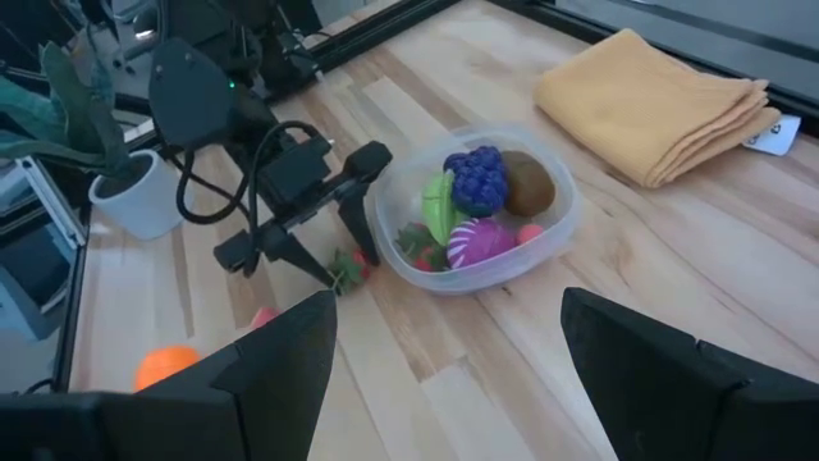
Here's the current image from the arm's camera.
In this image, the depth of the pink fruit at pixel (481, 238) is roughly 32.9 cm.
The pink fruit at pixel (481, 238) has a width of 4.9 cm.
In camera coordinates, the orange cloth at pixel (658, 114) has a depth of 39.1 cm.
